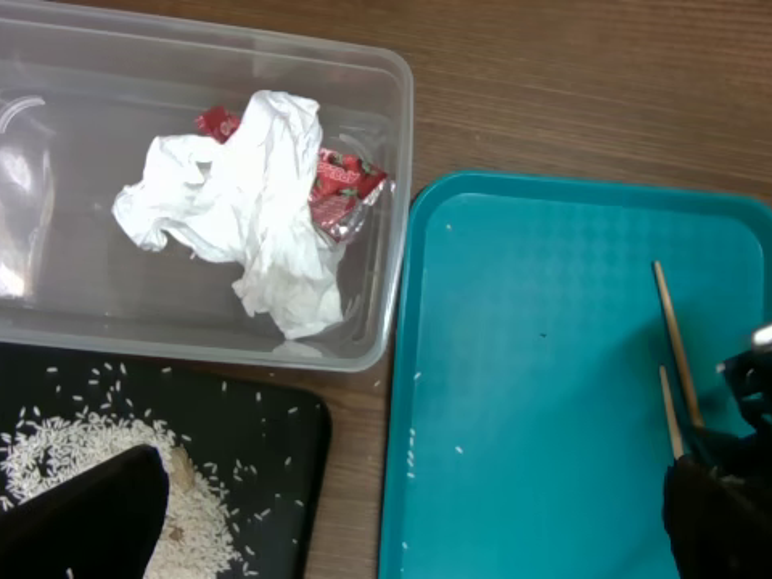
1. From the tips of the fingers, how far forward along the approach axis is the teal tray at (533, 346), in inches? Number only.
10.5
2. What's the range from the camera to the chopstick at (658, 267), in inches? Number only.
16.0
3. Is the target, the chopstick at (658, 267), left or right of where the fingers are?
right
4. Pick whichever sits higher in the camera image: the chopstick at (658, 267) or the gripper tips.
the chopstick at (658, 267)
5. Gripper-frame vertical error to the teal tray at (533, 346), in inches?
5.5 down
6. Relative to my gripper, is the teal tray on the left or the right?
right
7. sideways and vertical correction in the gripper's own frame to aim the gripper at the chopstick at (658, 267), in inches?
7.4 right; 3.6 down
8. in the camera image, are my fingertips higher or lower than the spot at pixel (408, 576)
higher
